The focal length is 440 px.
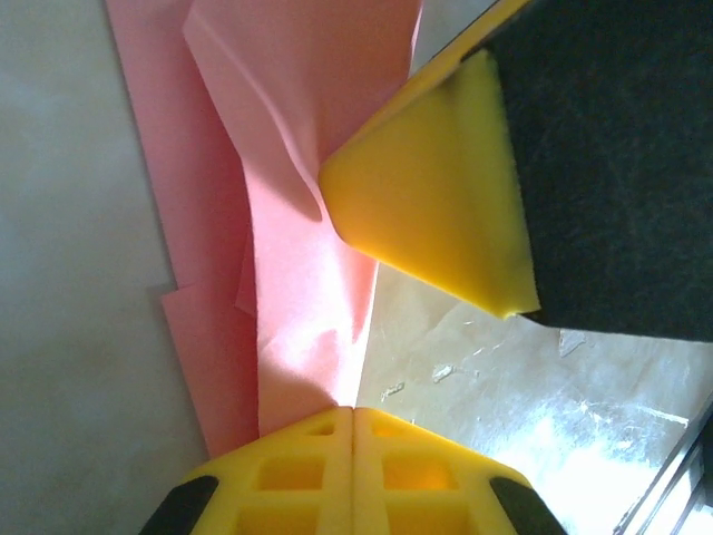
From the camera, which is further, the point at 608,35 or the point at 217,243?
the point at 217,243

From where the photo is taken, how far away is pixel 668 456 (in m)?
0.22

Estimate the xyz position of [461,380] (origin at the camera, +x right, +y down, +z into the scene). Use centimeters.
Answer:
(3.0, 3.0, 11.8)

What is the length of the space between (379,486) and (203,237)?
0.159ft

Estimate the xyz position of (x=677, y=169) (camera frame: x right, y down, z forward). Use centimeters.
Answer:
(3.4, -1.1, 4.5)

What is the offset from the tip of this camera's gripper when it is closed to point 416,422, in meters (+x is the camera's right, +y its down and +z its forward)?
(0.016, 0.004, 0.016)

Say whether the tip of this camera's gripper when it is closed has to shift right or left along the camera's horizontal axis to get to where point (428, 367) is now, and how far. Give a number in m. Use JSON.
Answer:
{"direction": "right", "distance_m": 0.019}

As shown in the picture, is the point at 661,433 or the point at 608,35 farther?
the point at 661,433

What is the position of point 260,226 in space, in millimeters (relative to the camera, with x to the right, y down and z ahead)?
(-16, -8, 78)

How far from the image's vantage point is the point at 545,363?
143 mm

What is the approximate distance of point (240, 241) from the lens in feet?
0.26

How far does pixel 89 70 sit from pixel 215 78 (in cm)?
1.8

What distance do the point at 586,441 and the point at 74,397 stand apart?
170 millimetres

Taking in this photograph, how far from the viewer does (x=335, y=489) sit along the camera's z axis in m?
0.06

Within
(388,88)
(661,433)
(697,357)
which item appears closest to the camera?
(388,88)

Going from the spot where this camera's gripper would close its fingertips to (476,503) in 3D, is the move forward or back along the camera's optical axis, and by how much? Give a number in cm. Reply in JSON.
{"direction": "back", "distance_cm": 3.6}

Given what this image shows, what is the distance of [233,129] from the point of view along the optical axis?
7.5 cm

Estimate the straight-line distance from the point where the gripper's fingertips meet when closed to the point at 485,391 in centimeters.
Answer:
4.9

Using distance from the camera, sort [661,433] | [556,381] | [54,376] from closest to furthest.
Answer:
[54,376]
[556,381]
[661,433]

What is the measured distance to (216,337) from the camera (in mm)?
78

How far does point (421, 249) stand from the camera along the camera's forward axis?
0.07m

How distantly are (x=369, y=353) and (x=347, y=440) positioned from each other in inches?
1.03

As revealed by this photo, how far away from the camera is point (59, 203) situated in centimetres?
6.3

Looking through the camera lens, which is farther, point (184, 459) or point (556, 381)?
point (556, 381)

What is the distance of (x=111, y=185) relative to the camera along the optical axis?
6.7 centimetres

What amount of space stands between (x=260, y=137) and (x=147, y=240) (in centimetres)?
2.6
